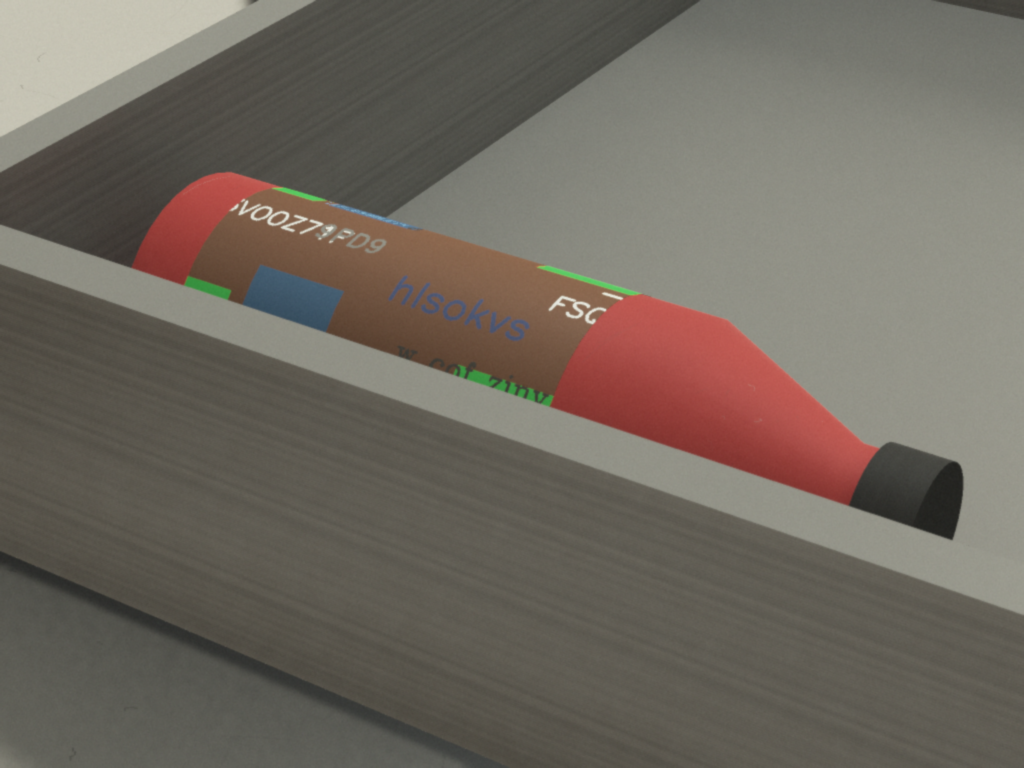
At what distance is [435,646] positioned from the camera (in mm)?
408

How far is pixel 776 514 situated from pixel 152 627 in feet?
0.516

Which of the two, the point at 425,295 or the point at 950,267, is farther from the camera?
the point at 950,267

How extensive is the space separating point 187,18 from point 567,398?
34.9 centimetres

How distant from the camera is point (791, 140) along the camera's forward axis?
63.4 centimetres

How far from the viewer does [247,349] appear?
1.306 feet

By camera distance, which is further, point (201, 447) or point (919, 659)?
point (201, 447)

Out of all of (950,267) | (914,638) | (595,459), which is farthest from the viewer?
(950,267)

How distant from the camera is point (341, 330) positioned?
451 mm

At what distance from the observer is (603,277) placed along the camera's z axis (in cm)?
56.6

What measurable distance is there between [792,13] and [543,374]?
321 mm

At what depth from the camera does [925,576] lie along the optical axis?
33.8 cm

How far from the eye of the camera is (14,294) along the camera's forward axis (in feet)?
1.404

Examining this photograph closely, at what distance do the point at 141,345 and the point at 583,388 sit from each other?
8.6cm

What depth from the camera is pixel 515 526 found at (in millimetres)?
381

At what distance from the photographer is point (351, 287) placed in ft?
1.491

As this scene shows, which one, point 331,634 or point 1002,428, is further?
point 1002,428

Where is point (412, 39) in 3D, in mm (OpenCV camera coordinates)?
(-27, -92, 582)

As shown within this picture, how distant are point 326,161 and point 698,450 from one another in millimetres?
181

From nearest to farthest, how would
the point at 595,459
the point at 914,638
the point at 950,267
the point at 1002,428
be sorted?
the point at 914,638 → the point at 595,459 → the point at 1002,428 → the point at 950,267

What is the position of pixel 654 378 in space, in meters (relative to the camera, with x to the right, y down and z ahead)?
(0.028, -0.001, 0.422)

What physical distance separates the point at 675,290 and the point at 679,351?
13.6 centimetres

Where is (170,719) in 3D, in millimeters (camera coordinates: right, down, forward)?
(-67, 66, 428)
